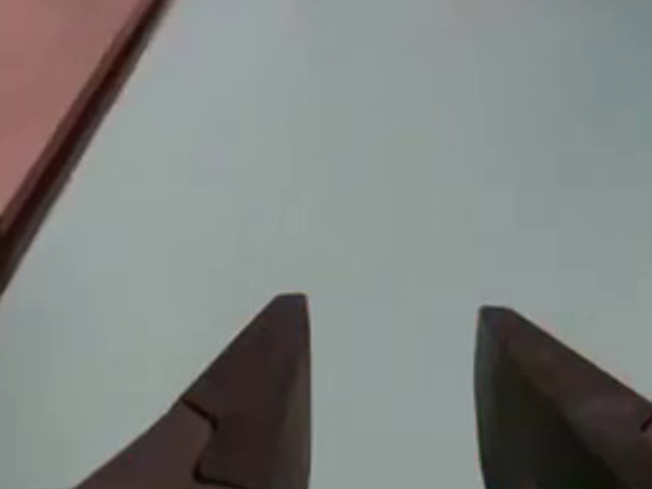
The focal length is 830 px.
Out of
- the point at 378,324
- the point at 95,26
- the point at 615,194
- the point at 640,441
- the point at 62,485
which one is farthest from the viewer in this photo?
the point at 95,26

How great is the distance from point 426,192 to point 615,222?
65 millimetres

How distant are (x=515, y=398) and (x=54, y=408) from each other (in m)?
0.202

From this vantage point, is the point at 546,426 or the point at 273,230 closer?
the point at 546,426

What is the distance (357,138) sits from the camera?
318mm

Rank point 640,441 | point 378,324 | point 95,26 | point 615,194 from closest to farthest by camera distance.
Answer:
point 640,441 < point 378,324 < point 615,194 < point 95,26

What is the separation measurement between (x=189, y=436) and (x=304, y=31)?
30.9 centimetres

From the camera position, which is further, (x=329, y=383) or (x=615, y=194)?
(x=615, y=194)

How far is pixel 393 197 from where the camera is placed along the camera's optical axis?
0.981ft

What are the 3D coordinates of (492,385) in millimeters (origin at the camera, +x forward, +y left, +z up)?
(94, -19, -16)

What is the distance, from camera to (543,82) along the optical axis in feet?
1.082

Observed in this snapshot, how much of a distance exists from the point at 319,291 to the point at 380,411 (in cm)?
4.7

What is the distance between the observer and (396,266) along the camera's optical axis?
28.1cm

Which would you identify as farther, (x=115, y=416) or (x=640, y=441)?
(x=115, y=416)

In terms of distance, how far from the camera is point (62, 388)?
26.1cm

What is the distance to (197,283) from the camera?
0.282 meters

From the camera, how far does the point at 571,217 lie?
0.943 feet

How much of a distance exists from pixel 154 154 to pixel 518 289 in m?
0.147

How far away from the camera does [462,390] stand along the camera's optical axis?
25.1cm

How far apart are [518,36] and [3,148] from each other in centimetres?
147.9

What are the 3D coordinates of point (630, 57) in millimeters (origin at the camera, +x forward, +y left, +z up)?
(334, -124, 76)

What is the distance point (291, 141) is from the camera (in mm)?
320

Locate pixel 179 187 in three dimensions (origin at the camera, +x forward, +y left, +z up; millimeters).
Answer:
(309, 55, 22)
